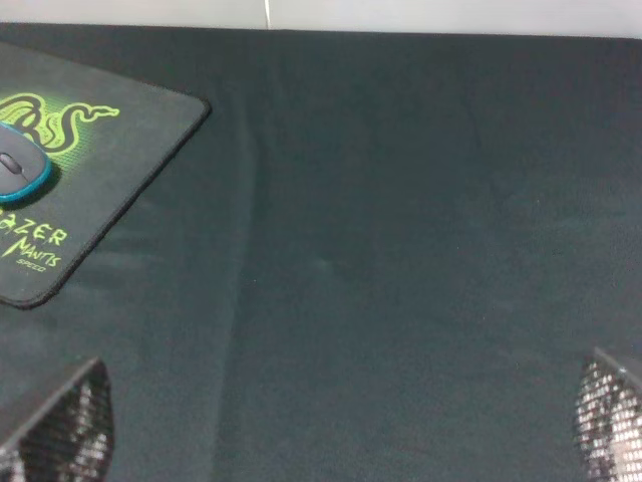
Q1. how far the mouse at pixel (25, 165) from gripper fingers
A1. About 43.8 cm.

